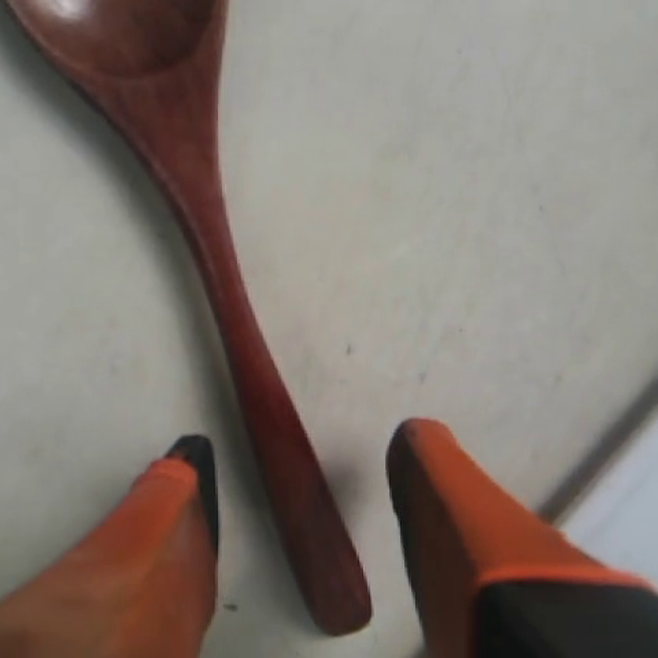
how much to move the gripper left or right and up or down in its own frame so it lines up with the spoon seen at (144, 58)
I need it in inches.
Shift 1.1 in left and 2.8 in up.
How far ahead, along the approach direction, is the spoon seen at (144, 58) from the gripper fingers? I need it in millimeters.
About 25 mm, forward only.
